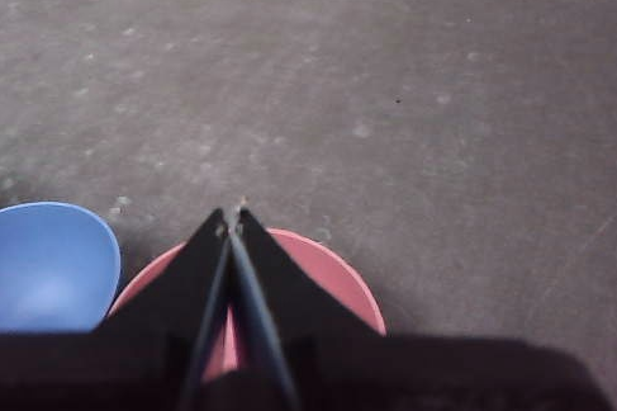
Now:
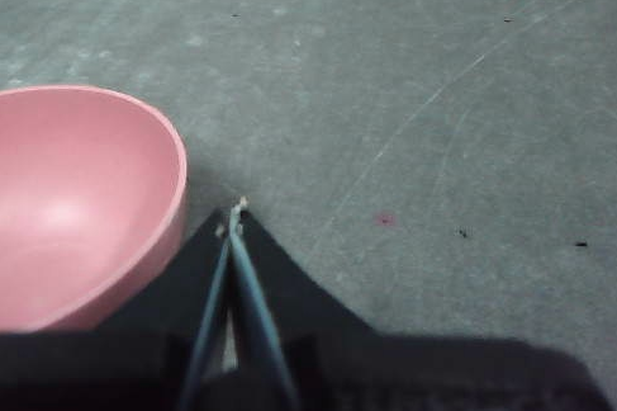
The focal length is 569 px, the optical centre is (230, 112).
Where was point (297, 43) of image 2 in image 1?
[462, 143]
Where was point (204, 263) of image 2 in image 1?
on the gripper
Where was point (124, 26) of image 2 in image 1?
[295, 107]
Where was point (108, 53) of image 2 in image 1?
[282, 140]
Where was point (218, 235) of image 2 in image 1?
on the gripper
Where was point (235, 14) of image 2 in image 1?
[398, 100]
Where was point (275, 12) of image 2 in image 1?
[439, 100]
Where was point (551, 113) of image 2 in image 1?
out of view
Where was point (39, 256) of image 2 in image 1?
hidden
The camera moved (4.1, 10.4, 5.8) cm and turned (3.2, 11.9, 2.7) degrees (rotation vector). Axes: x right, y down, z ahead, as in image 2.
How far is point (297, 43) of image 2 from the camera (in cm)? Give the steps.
Match in image 1: (462, 143)
Lens distortion: small
Corrected for the turn = (462, 143) rotated by (-3.2, -11.9, -2.7) degrees = (336, 165)
Disparity in y = 165 - 43 = 122 px
Pixels from centre = 165 - 112 = 53 px
Depth = (focal length * move down - pixels from centre * move ahead) / disparity = (569 * 10.4 - 53 * 5.8) / 122 = (5917.6 - 307.4) / 122 = 5610.2 / 122 = 46.0 cm
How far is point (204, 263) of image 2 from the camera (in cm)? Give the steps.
Match in image 1: it moves with the camera, so can't triangulate
Estimated depth ~ 10.1 cm
